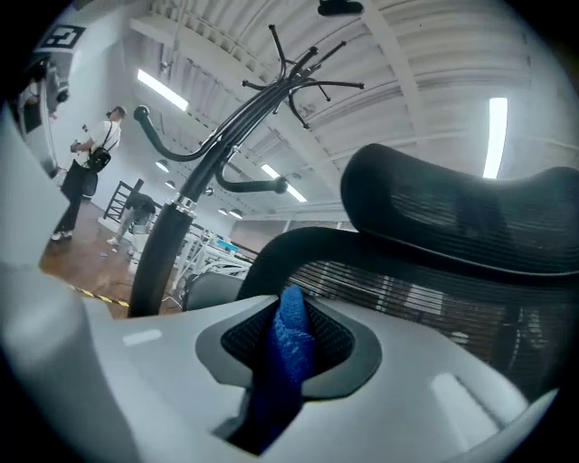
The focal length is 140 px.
how far is the surface at (253, 166) from the surface at (325, 191) in real life
(Unit: m) Number only.
2.0
is the surface at (307, 116) further away than 3 metres from cam
nope
Is the surface at (325, 191) more remote from the camera than the surface at (365, 215)?
yep
From this vantage point, how far off is the surface at (379, 136)? (Unit: m) Number only.
1.5
For this image, is the surface at (292, 145) less than 0.9 metres away from the camera?
nope
Report the depth value at the surface at (253, 166). (Unit: m) Number only.
3.4
